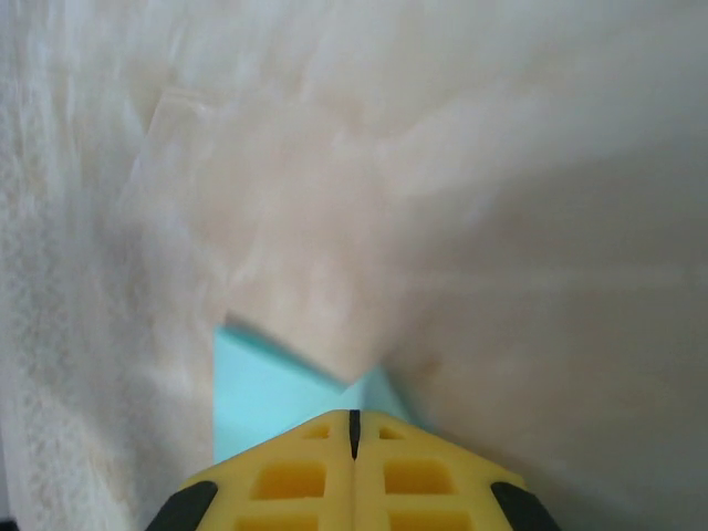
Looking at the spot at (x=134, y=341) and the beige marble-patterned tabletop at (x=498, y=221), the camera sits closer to the beige marble-patterned tabletop at (x=498, y=221).
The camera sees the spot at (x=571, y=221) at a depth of 6.4 cm.
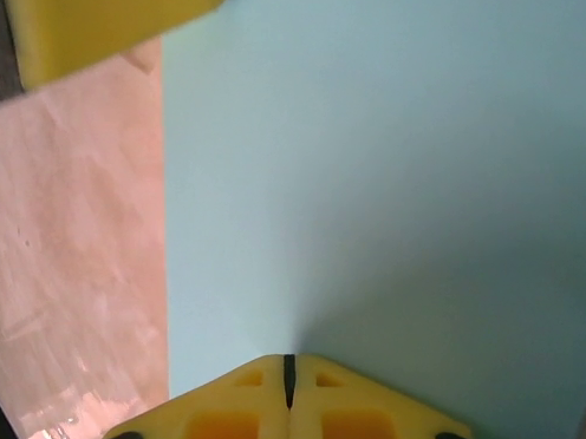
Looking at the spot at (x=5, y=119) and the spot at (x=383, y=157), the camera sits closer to the spot at (x=383, y=157).
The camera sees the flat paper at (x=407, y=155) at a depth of 6.8 cm.
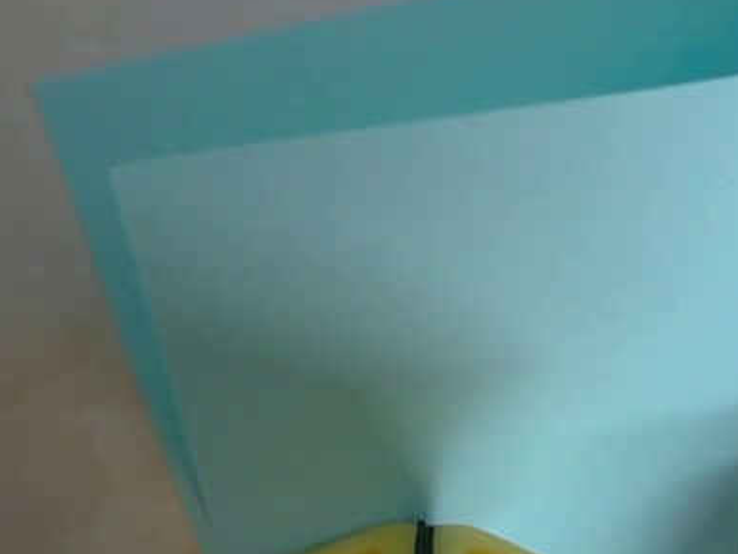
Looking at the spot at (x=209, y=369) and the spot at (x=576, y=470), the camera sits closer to the spot at (x=209, y=369).
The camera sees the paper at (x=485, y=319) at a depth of 8.6 cm.
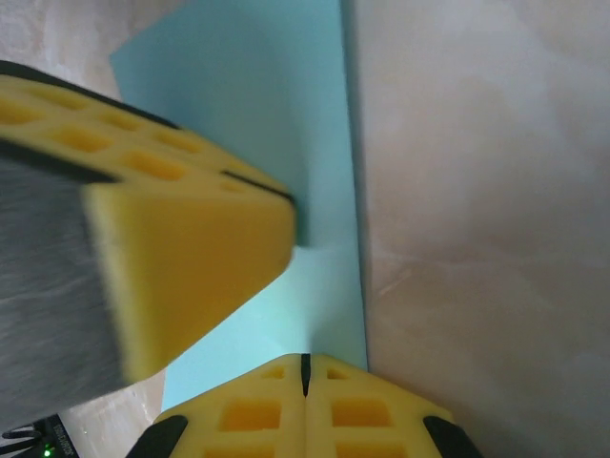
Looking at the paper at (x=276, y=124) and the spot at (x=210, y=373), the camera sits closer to the paper at (x=276, y=124).
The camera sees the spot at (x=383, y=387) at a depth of 7.3 cm.
